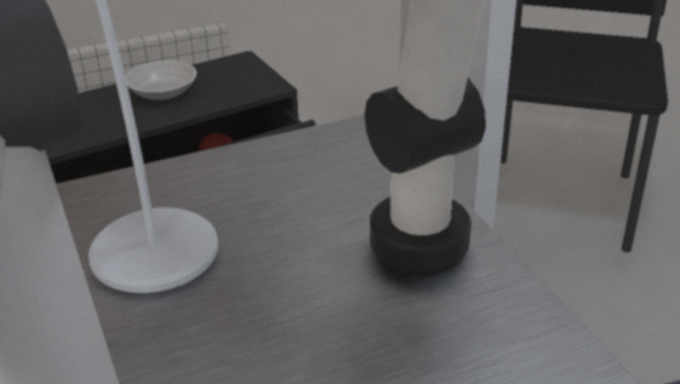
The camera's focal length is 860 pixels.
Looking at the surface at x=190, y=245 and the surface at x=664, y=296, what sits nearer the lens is the surface at x=190, y=245.
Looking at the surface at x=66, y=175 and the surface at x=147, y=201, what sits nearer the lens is the surface at x=147, y=201.
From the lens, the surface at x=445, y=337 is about 0.846 m away.
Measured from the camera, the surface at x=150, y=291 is 0.902 m away.
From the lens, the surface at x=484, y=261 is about 0.942 m away.
